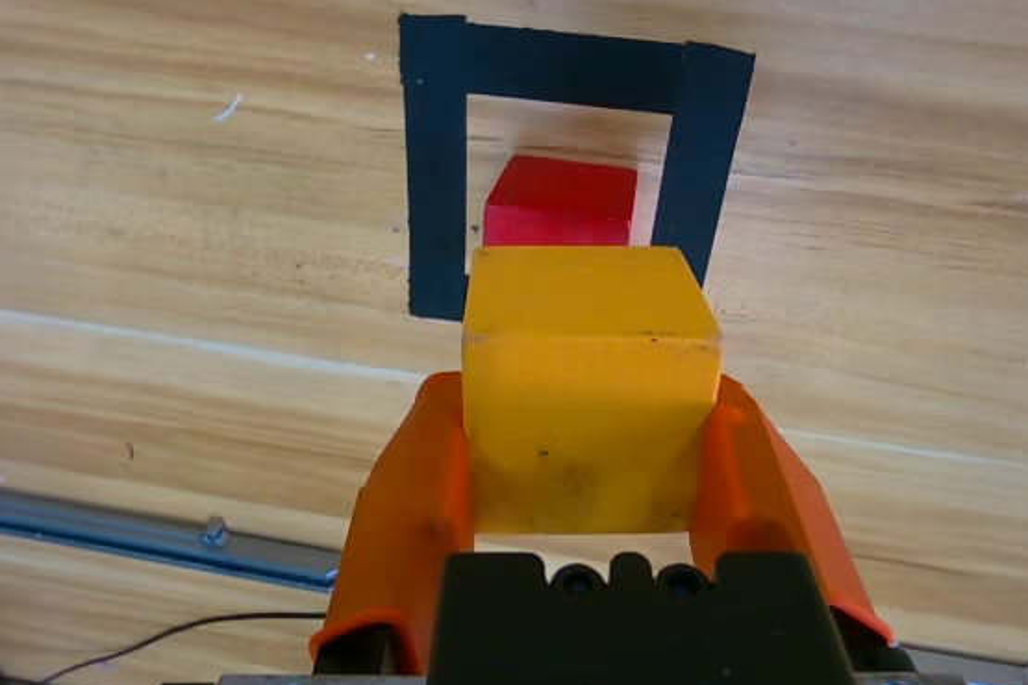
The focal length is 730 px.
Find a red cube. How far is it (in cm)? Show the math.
Pixel: (560, 202)
Edge pixels: (488, 200), (634, 200)
Span in the image = 634 - 488 = 146 px
Physical span: about 4.1 cm
Distance from the camera = focal length * physical span / span in the image = 730 * 4.1 / 146 = 20.5 cm
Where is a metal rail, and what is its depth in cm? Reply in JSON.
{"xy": [123, 534], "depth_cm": 35.1}
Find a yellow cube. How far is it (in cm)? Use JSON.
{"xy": [589, 386], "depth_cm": 12.3}
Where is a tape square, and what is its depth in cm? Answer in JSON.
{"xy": [434, 173], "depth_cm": 23.5}
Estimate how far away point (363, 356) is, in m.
0.282
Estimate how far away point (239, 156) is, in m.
0.242
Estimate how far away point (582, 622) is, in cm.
7.4
